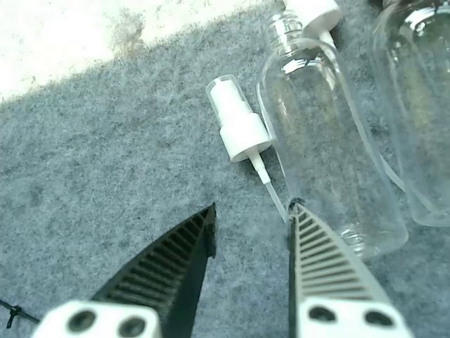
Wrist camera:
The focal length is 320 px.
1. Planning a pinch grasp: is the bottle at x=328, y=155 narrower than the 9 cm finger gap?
Yes
